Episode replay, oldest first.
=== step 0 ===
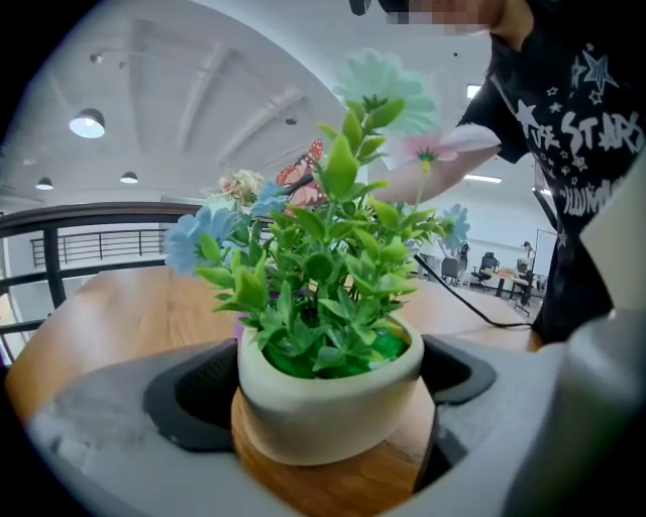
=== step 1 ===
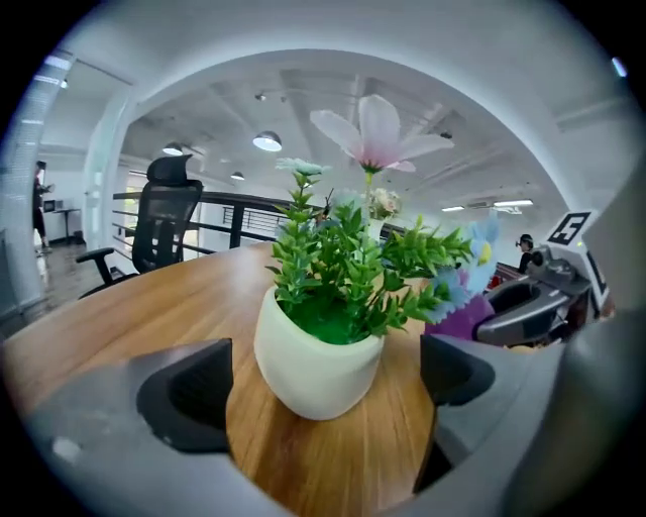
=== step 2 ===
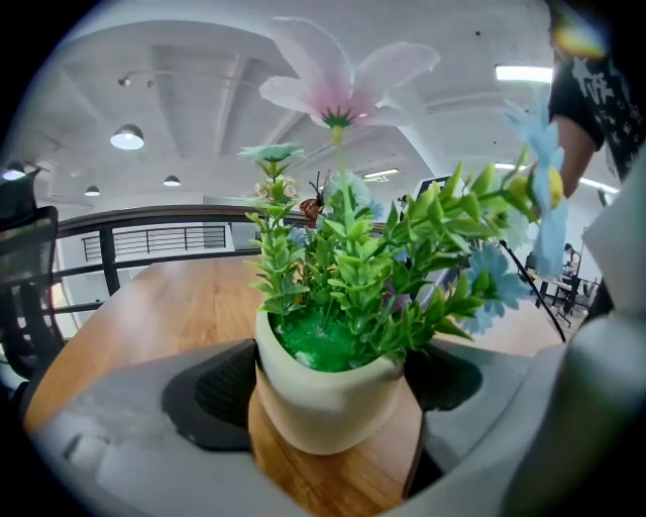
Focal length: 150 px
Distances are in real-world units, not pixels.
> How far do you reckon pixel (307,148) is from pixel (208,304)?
514 cm
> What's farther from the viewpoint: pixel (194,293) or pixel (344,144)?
Pixel (344,144)
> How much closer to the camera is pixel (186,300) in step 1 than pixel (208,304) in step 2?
5 cm
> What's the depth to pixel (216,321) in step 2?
19 cm
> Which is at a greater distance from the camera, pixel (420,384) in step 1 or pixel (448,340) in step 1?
Pixel (420,384) in step 1
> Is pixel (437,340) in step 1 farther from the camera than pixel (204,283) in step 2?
No
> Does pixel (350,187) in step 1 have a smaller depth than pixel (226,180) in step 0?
No
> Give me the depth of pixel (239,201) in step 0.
39 cm
